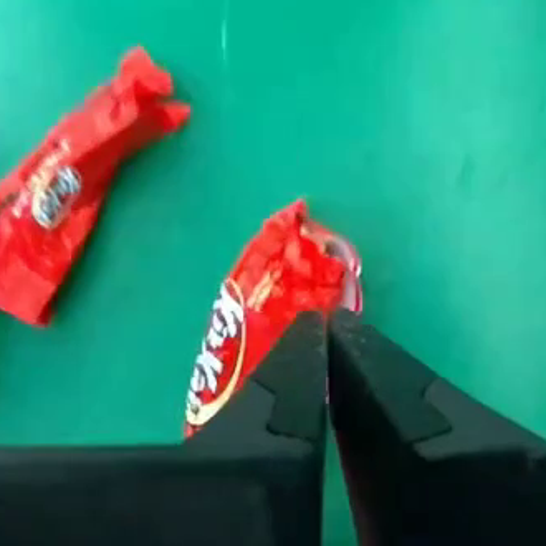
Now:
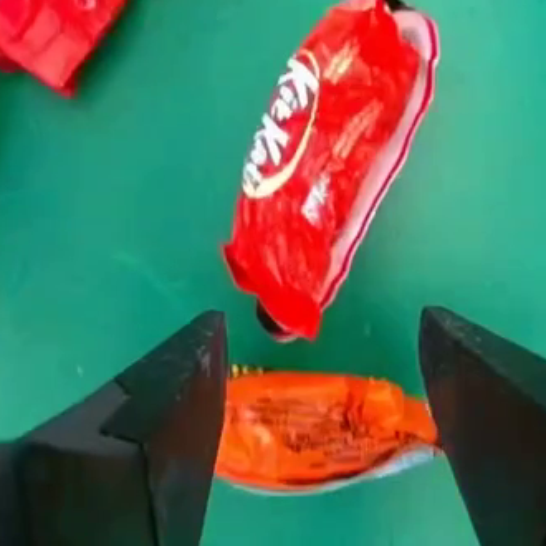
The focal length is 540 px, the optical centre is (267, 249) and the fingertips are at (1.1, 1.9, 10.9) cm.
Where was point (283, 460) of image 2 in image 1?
out of view
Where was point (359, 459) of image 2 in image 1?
out of view
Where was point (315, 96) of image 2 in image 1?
[242, 325]
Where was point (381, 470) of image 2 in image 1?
out of view
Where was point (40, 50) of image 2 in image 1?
[14, 294]
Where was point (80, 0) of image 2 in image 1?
[42, 250]
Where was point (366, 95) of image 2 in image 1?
[291, 315]
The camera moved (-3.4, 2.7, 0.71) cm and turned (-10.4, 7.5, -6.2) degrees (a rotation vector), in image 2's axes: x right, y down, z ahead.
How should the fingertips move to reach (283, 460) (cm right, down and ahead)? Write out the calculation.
Same point in image 1: out of view, so can't triangulate
Estimated depth: about 11.7 cm
Right of the camera = (x - centre x) * depth / focal length = (283 - 267) * 11.7 / 540 = 0.3 cm
Down from the camera = (y - centre y) * depth / focal length = (460 - 249) * 11.7 / 540 = 4.6 cm
From the fingertips = (right, down, depth) - fingertips = (0.3, 4.6, 11.7) - (1.1, 1.9, 10.9) = (-0.8, 2.7, 0.8) cm
Between the fingers? no
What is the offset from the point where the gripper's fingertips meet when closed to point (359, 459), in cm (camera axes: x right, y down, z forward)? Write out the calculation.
Same point in image 1: out of view, so can't triangulate
Estimated depth: about 11.5 cm
Right of the camera = (x - centre x) * depth / focal length = (359 - 267) * 11.5 / 540 = 2.0 cm
Down from the camera = (y - centre y) * depth / focal length = (459 - 249) * 11.5 / 540 = 4.5 cm
From the fingertips = (right, down, depth) - fingertips = (2.0, 4.5, 11.5) - (1.1, 1.9, 10.9) = (0.9, 2.6, 0.6) cm
Between the fingers? no
